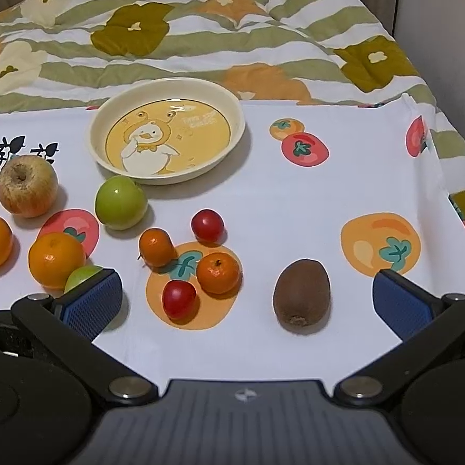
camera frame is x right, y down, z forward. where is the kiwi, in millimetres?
(50, 94, 320)

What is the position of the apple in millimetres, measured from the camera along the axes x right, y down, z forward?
(-229, 8, 375)

